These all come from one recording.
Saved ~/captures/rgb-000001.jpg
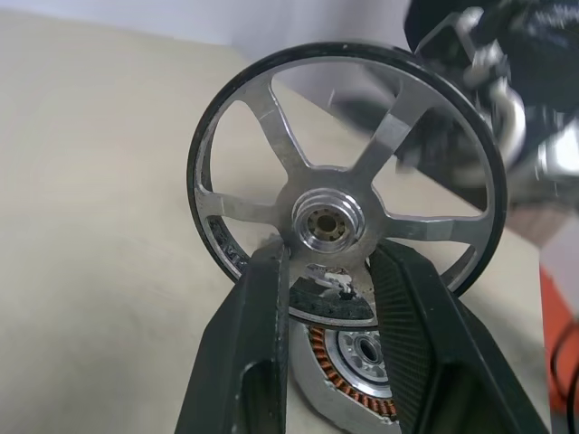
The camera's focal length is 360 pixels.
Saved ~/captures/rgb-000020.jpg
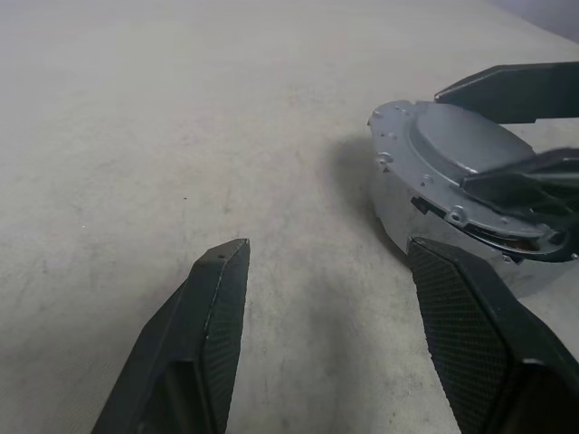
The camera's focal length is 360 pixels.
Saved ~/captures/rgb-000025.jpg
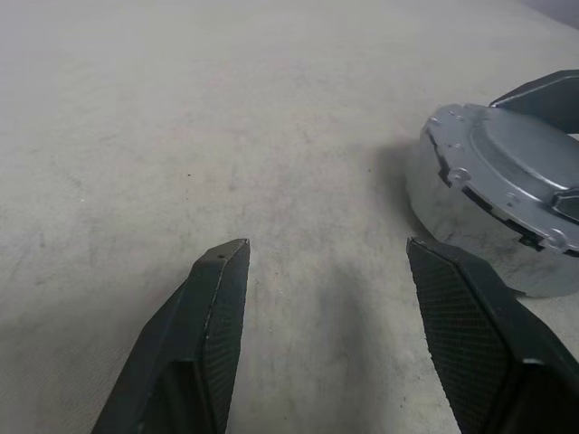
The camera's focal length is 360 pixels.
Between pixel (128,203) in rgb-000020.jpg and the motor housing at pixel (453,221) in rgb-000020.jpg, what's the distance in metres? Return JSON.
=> {"result_m": 0.124}
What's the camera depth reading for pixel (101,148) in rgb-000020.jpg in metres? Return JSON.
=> {"result_m": 0.166}
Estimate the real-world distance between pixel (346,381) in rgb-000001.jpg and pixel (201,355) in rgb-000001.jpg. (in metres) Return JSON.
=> {"result_m": 0.141}
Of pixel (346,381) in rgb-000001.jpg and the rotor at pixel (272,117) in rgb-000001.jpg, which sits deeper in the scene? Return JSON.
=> {"result": "pixel (346,381) in rgb-000001.jpg"}
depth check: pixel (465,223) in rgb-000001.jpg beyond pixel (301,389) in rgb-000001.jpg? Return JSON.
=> {"result": false}
